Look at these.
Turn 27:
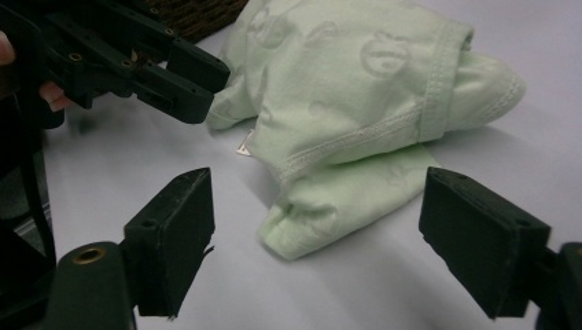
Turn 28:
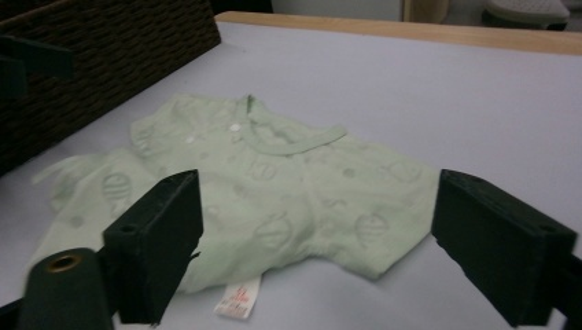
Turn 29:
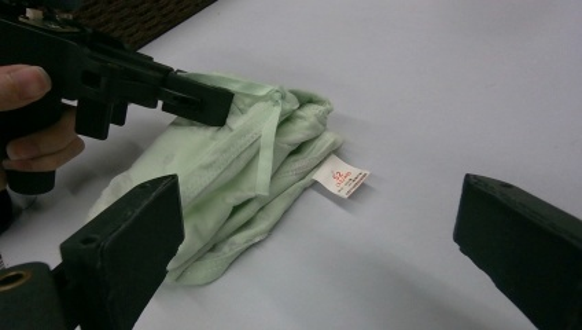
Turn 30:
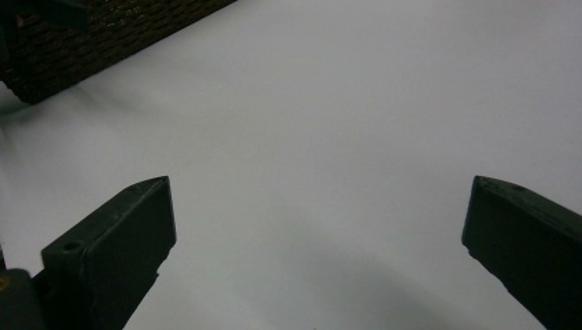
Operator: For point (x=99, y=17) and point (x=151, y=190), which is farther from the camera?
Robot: point (x=99, y=17)
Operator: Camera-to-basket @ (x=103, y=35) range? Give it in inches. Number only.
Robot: 14
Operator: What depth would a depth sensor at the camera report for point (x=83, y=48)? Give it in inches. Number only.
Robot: 14
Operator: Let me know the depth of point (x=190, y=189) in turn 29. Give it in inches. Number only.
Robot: 6
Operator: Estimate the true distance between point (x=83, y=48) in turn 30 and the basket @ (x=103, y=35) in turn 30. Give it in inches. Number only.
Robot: 1
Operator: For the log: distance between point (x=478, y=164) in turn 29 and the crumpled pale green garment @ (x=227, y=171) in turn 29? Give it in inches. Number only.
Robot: 5
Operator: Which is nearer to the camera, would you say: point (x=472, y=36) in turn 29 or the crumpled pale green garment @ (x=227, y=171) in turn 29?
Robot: crumpled pale green garment @ (x=227, y=171) in turn 29
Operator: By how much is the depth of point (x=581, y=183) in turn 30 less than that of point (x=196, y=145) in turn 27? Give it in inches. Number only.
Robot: 2
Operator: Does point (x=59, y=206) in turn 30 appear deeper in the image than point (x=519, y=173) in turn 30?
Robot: yes
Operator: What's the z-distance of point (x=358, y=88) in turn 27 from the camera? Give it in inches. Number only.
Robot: 5
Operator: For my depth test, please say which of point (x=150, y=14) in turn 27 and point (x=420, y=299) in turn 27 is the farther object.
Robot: point (x=150, y=14) in turn 27
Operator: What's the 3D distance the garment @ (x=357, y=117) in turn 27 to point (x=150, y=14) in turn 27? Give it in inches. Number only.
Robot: 7
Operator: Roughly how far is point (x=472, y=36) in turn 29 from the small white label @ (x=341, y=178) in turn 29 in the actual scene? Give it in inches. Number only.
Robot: 7
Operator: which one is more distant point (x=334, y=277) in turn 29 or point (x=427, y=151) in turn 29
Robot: point (x=427, y=151) in turn 29
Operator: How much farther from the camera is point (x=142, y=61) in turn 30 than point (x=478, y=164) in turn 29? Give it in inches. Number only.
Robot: 8
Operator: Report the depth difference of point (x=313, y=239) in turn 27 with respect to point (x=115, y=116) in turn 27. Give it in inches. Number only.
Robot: -5
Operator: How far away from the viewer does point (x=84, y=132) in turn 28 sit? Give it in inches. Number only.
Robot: 13
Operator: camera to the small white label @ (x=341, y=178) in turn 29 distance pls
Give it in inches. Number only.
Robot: 6
